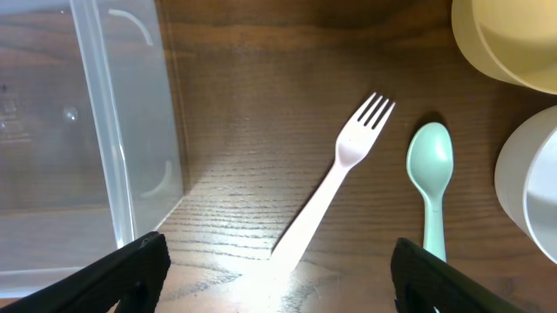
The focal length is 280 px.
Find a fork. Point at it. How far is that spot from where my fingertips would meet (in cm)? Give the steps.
Where the fingertips would meet: at (275, 258), depth ≈ 9.5 cm
Fork: at (364, 125), depth ≈ 21.1 cm
Ahead = object depth - fingertip depth = 21.1 - 9.5 = 11.6 cm
Right of the fingertips ≈ 6.6 cm
Down from the fingertips ≈ -5.7 cm
Distance = sqrt(ahead^2 + right^2 + down^2) = sqrt(11.6^2 + 6.6^2 + (-5.7)^2) = 14.5 cm
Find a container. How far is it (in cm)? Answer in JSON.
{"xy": [91, 192], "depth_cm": 23.9}
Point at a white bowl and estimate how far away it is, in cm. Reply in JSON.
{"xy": [526, 162], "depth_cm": 17.1}
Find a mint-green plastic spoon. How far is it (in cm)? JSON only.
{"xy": [430, 162], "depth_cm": 20.5}
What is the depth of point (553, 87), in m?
0.161
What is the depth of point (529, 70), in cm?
19.5
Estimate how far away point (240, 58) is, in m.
0.212
